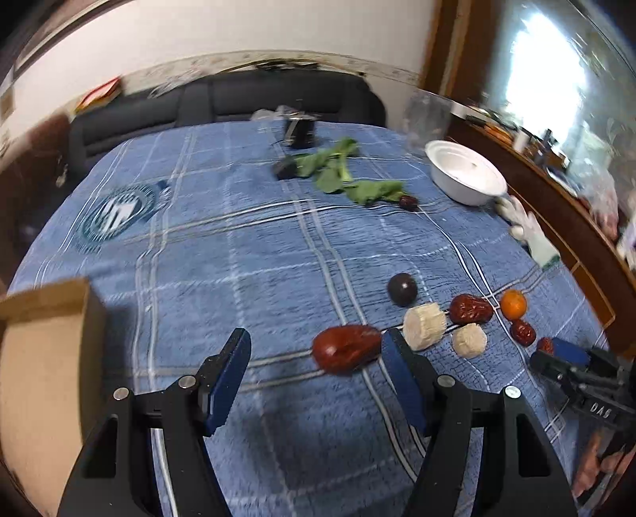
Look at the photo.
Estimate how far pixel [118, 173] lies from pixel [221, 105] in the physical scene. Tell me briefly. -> Somewhere around 33.8 inches.
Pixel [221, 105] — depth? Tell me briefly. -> 35.4 inches, roughly.
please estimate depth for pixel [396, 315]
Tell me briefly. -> Looks like 7.2 inches.
